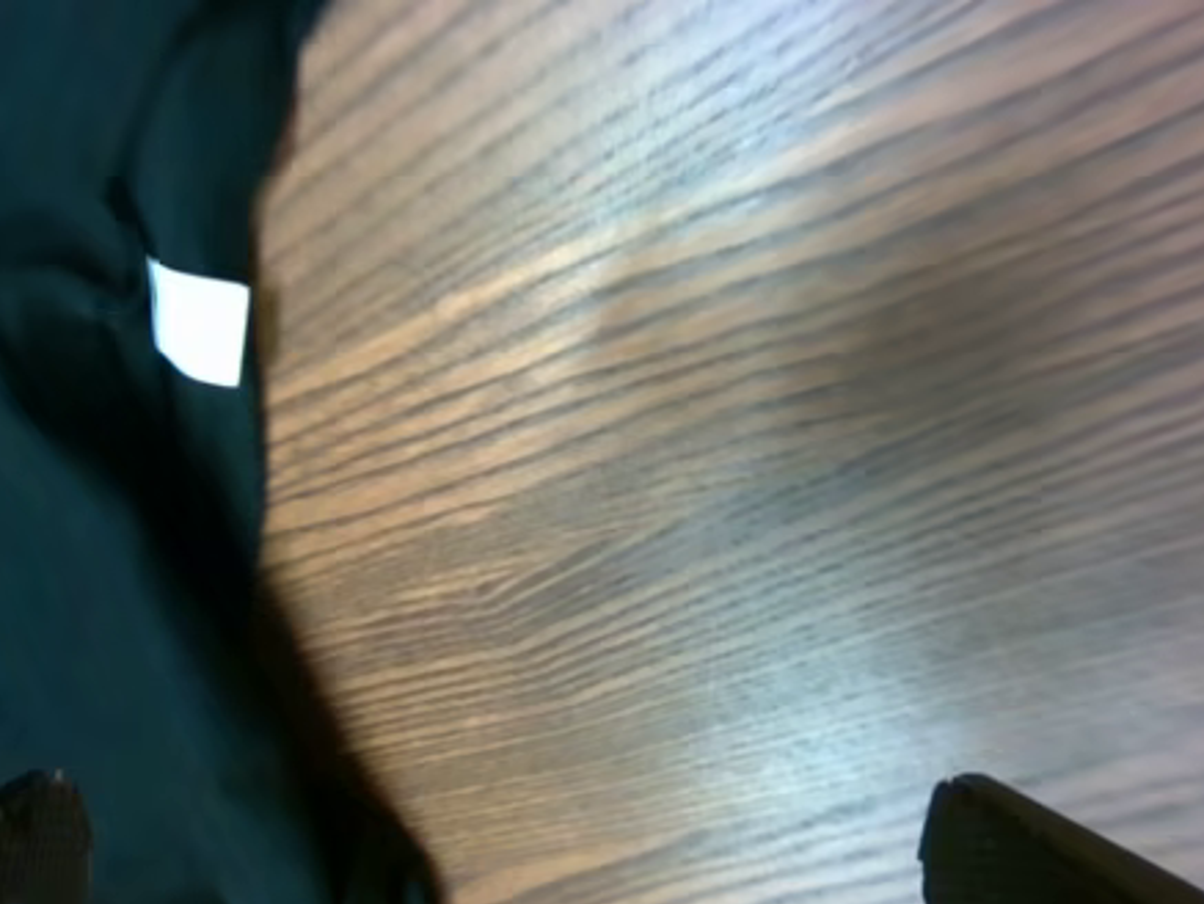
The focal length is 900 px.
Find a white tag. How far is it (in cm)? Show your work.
Pixel: (196, 301)
Edge pixels: (188, 377), (199, 275)
Span in the image = sqrt((199 - 188)**2 + (377 - 275)**2) = 103 px
Actual span ~ 2.8 cm
Depth = focal length * actual span / span in the image = 900 * 2.8 / 103 = 24.5 cm
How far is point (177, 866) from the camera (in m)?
0.319
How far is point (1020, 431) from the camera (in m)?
0.191
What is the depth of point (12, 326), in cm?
26.0
